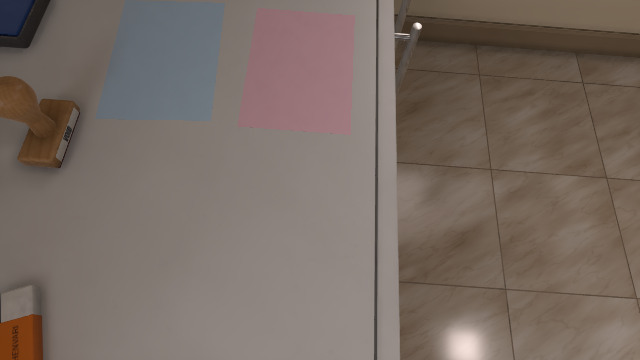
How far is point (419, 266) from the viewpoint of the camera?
3.709 ft

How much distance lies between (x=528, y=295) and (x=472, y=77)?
744 millimetres

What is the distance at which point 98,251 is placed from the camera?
1.045ft

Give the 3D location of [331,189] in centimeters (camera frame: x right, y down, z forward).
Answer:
(1.0, 0.8, 34.8)

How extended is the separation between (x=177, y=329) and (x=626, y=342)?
125.0 cm

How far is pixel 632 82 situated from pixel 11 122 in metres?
1.78

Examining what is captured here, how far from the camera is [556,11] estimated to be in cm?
132.7

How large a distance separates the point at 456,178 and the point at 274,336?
1.06 metres

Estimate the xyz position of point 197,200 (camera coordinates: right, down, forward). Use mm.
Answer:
(-104, 17, 339)

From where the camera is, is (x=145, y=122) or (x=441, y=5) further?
(x=441, y=5)

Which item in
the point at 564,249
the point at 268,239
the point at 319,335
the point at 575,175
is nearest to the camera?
the point at 319,335

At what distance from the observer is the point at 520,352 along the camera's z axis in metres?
1.05

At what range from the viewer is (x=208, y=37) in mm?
410

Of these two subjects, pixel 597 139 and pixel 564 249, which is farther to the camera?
pixel 597 139

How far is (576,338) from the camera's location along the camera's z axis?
107.0 cm

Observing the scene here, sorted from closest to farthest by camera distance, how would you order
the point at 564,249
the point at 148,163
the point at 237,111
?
the point at 148,163
the point at 237,111
the point at 564,249

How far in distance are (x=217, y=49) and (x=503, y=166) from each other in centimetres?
110.8

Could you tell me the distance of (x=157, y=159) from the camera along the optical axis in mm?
353

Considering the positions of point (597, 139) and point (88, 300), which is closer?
point (88, 300)

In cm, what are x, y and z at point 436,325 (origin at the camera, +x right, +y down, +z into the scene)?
(31.1, 38.9, 106.9)

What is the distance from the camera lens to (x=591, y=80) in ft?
4.67

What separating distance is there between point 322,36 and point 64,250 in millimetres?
307

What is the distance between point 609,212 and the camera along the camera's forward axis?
1221mm
